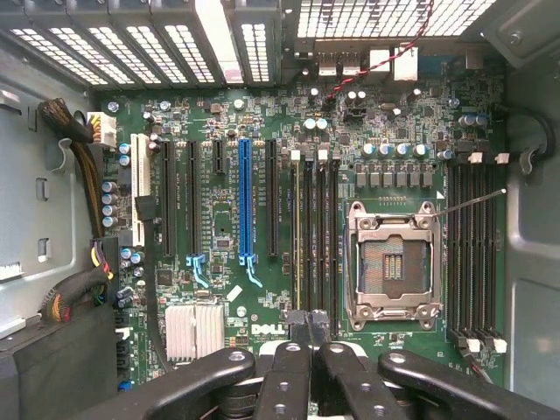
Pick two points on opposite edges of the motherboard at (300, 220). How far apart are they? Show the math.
Actual size ~ 31.9 cm
Opposite edges: (104, 220), (504, 220)
Size in pixels = 504 - 104 = 400 px
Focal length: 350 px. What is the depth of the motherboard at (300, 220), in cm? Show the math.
Depth = focal length * actual size / size in pixels = 350 * 31.9 / 400 = 27.9 cm
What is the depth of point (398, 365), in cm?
9.7
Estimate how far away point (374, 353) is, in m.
0.278
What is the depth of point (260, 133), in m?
0.275
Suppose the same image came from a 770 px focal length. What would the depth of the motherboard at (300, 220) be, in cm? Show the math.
Depth = focal length * actual size / size in pixels = 770 * 31.9 / 400 = 61.4 cm
